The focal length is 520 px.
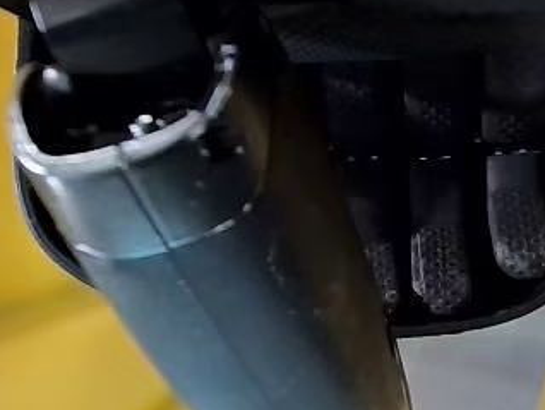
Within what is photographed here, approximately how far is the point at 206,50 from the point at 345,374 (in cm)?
4.2

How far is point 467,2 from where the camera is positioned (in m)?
0.06

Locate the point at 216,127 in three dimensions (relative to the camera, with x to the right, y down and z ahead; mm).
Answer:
(-5, -7, 50)

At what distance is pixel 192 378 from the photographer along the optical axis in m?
0.06

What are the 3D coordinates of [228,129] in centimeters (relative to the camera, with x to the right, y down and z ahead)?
(-0.4, -0.7, 5.0)

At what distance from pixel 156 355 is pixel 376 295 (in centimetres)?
2.8

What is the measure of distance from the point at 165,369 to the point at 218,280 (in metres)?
0.02

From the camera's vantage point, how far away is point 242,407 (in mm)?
65

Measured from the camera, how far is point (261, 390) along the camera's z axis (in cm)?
6.3

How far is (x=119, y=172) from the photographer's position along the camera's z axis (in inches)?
1.96

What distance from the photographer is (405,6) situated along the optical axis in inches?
2.22

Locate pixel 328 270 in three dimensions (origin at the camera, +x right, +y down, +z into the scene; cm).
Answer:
(0.6, 0.8, 6.0)

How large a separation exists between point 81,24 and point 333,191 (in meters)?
0.03

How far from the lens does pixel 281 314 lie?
0.190 feet

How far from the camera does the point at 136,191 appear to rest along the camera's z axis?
0.165ft

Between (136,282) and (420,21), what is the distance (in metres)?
0.04

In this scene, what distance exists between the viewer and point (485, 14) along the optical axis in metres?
0.06

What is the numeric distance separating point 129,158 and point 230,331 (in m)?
0.02
